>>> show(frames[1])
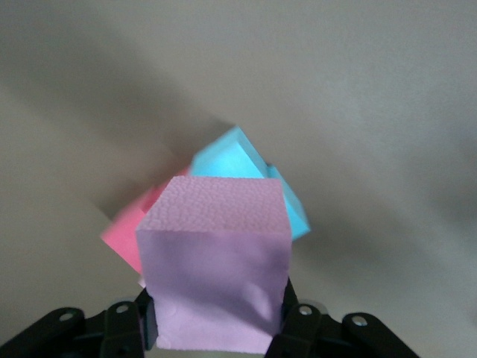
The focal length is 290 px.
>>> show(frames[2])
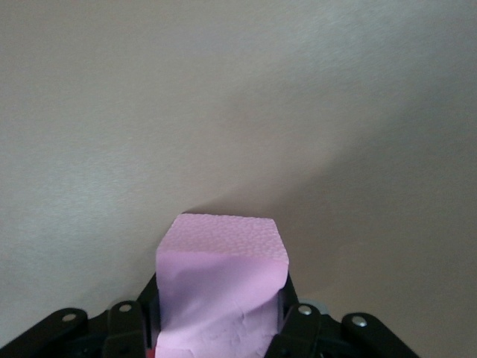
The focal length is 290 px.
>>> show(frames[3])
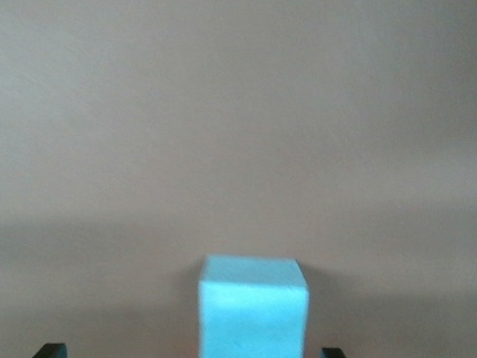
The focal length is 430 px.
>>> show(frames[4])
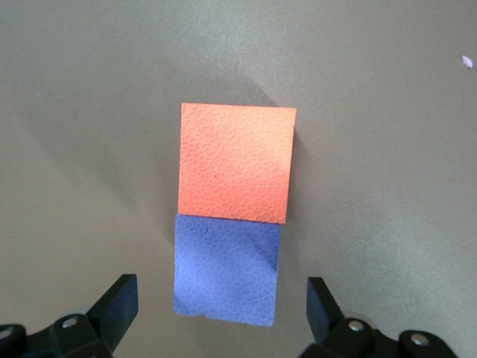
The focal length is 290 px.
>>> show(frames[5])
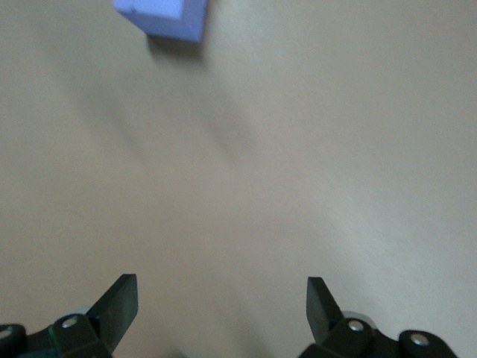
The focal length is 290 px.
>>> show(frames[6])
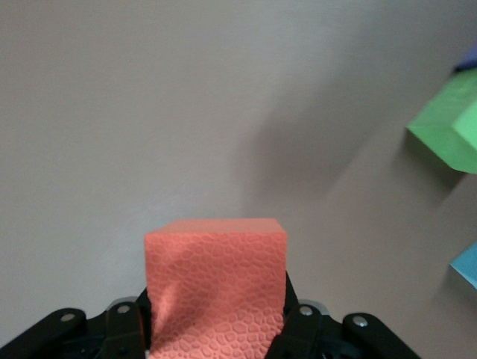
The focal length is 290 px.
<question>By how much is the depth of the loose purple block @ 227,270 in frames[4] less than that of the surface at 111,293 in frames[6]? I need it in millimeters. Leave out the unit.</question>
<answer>147</answer>
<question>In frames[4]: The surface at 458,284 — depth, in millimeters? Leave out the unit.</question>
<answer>204</answer>
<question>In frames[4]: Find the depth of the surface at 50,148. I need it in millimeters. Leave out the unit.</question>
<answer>230</answer>
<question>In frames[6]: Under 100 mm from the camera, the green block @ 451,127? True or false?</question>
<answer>false</answer>
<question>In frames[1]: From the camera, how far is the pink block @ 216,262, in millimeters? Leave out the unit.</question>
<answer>112</answer>
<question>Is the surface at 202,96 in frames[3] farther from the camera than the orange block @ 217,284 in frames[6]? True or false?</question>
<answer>true</answer>
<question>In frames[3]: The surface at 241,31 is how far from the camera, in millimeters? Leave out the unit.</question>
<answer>274</answer>
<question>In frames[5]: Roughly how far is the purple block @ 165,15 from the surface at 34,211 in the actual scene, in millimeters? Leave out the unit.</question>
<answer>275</answer>
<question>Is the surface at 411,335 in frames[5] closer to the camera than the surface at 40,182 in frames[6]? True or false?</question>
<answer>true</answer>
